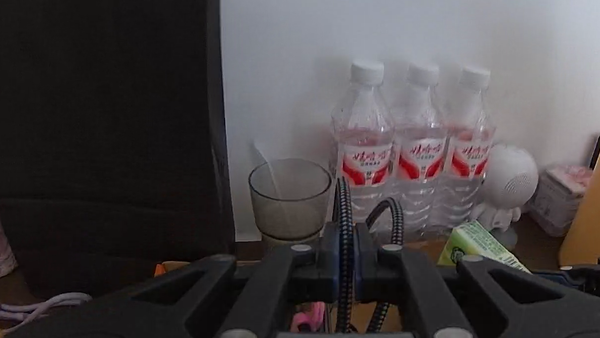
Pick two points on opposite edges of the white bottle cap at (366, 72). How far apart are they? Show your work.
True size ≈ 3.2 cm
Edge pixels: (351, 72), (383, 74)
Size in pixels = √((383 - 351)² + (74 - 72)²) = 32 px
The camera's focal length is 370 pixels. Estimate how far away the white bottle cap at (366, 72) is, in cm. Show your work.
Depth = focal length · true size / size in pixels = 370 · 3.2 / 32 = 37.0 cm
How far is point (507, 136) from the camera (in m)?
0.476
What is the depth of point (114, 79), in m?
0.232
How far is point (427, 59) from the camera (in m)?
0.402
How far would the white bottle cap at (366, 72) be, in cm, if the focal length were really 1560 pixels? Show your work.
Depth = focal length · true size / size in pixels = 1560 · 3.2 / 32 = 156.0 cm
